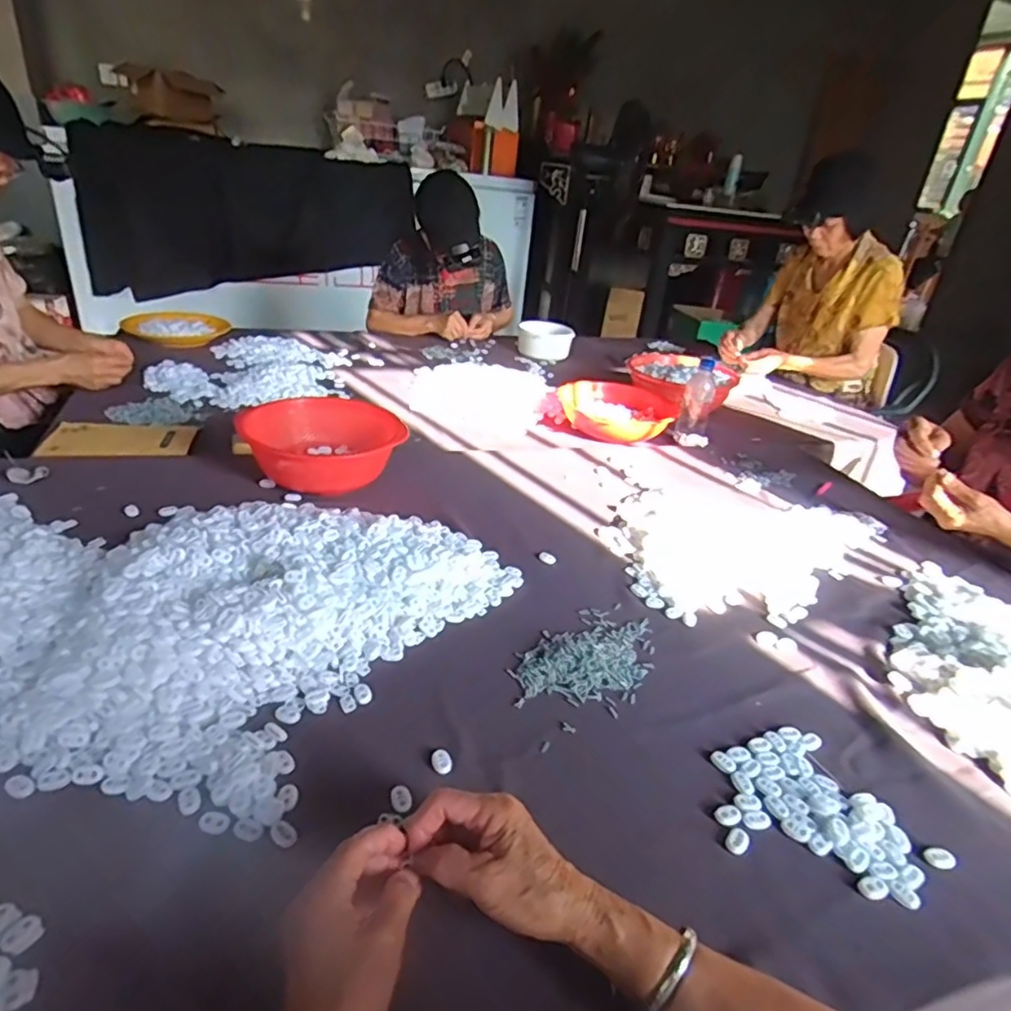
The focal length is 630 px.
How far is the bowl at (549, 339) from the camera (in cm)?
181.7
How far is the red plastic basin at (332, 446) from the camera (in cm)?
99.3
